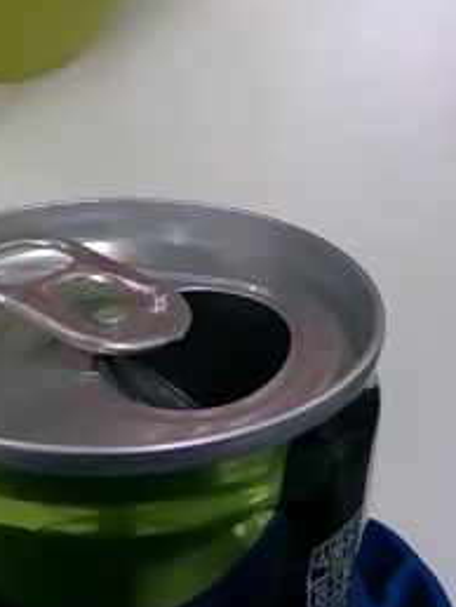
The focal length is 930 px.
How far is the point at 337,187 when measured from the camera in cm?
52.2

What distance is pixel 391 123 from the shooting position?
556 millimetres

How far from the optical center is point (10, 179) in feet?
1.458

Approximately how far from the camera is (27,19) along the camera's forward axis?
413 mm

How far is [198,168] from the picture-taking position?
0.491 meters

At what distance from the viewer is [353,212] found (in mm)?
519

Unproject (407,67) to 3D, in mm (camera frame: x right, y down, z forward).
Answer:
(112, -148, 580)

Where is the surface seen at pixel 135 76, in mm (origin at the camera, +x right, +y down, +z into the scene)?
(-51, -125, 496)

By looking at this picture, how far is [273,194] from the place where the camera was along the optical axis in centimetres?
50.3

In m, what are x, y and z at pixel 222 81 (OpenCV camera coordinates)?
(-0.004, -0.127, 0.519)

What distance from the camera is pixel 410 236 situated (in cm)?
52.9

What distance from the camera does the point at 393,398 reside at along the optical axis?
48.5 cm
